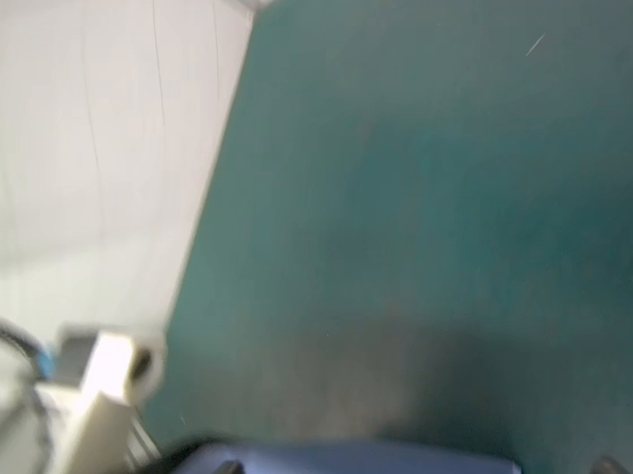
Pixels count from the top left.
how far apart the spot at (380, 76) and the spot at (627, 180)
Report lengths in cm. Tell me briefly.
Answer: I'd say 28.3 cm.
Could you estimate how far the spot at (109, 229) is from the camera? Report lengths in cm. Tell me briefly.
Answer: The depth is 71.3 cm.
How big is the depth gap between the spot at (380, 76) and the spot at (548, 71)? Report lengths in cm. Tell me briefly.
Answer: Estimated 16.7 cm.
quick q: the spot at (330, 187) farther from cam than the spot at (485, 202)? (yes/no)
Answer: Yes
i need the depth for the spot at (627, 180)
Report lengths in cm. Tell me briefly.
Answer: Depth: 18.6 cm.
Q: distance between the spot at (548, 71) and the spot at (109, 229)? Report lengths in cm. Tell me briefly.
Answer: Roughly 67.4 cm.
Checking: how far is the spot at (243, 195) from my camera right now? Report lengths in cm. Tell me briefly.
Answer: Depth: 61.3 cm.
